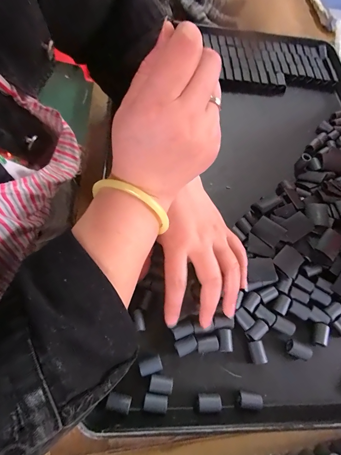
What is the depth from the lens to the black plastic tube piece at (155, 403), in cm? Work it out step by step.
Edge pixels: (143, 402), (167, 406)
Physical size across the view ≈ 2.1 cm
Size in pixels = √((167 - 143)² + (406 - 402)²) = 24 px
Focal length ≈ 260 px
Depth = focal length · physical size / size in pixels = 260 · 2.1 / 24 = 22.8 cm
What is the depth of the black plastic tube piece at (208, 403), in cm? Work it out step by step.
Edge pixels: (196, 403), (221, 403)
Physical size across the view ≈ 2.2 cm
Size in pixels = 221 - 196 = 25 px
Depth = focal length · physical size / size in pixels = 260 · 2.2 / 25 = 22.9 cm
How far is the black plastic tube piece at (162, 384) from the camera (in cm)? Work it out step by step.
Edge pixels: (149, 382), (172, 386)
Physical size across the view ≈ 2.1 cm
Size in pixels = √((172 - 149)² + (386 - 382)²) = 23 px
Depth = focal length · physical size / size in pixels = 260 · 2.1 / 23 = 23.7 cm
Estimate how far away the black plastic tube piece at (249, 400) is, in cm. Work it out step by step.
Edge pixels: (238, 400), (263, 400)
Physical size across the view ≈ 2.2 cm
Size in pixels = 263 - 238 = 25 px
Depth = focal length · physical size / size in pixels = 260 · 2.2 / 25 = 22.9 cm
